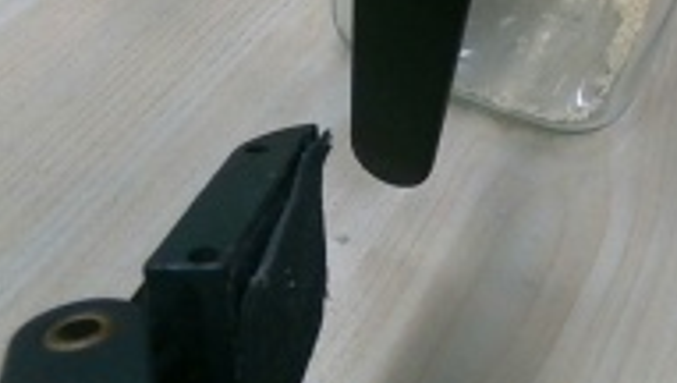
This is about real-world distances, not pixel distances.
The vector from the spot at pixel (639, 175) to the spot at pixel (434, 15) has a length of 7.5 cm.
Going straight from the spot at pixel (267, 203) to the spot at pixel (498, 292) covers 7.8 cm.
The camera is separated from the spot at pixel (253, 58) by 18.2 cm.
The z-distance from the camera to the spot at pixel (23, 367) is 6.9 cm.
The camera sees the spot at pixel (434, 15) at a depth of 11.0 cm.
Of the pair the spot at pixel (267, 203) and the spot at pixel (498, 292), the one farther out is the spot at pixel (498, 292).
